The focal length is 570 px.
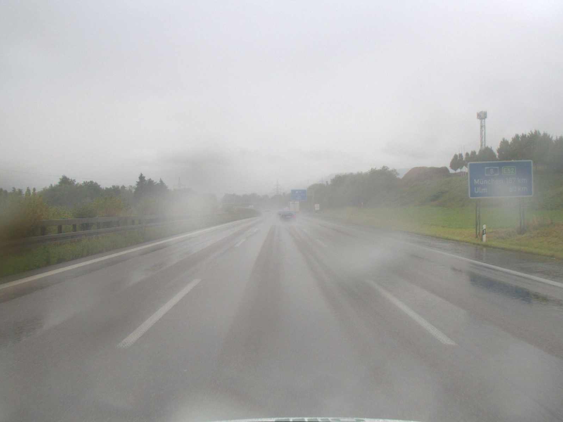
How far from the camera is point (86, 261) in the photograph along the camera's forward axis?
1619 cm

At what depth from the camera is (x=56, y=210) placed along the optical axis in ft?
72.0

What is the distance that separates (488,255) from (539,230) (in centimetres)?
556

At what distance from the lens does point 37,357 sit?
5785 millimetres

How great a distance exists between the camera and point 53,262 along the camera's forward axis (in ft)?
51.4

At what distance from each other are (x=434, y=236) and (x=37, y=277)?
941 inches

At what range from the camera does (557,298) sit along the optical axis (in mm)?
30187

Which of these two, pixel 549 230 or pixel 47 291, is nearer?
pixel 47 291

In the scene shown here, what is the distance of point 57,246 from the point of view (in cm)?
1661

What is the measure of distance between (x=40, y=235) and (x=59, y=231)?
82.9 inches

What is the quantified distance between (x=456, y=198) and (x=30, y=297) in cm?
2595

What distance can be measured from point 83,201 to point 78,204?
7.4 inches

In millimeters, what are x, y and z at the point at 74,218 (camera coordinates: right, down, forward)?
(-7704, 271, 21285)

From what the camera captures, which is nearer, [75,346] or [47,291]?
[75,346]

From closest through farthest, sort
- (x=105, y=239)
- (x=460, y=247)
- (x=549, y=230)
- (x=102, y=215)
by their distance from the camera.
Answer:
(x=105, y=239) < (x=102, y=215) < (x=549, y=230) < (x=460, y=247)

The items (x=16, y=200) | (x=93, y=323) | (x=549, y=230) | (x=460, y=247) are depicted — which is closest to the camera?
(x=93, y=323)

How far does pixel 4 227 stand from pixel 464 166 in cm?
2439

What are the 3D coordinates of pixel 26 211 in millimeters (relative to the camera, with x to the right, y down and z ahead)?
(-6595, 23, 14807)

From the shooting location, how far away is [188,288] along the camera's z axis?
35.7 feet

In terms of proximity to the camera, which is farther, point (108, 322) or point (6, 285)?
point (6, 285)

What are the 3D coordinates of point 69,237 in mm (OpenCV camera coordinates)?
(-6596, 788, 17763)

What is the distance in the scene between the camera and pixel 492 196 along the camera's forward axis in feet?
102

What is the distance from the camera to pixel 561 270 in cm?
3022
